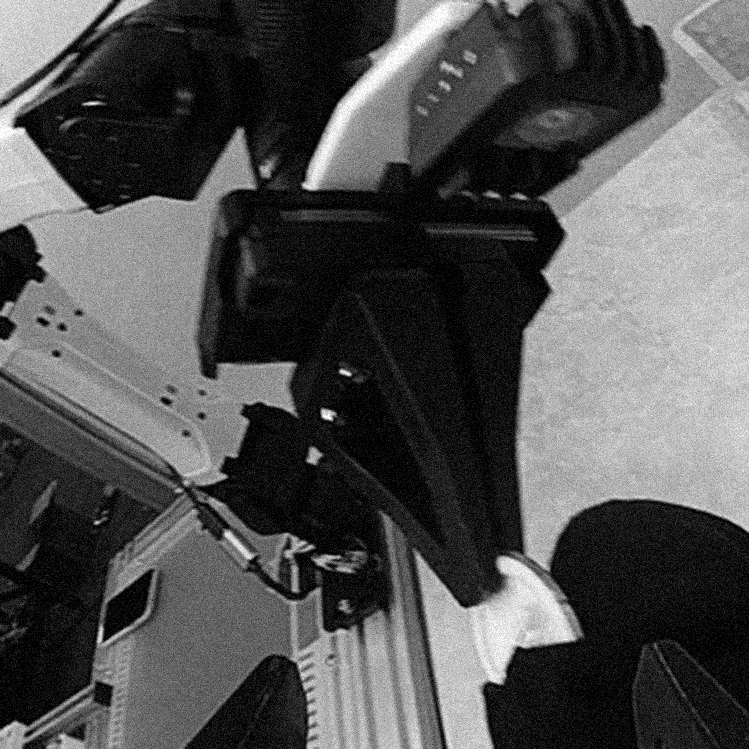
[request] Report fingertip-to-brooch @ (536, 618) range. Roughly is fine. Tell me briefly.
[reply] roughly 48 mm
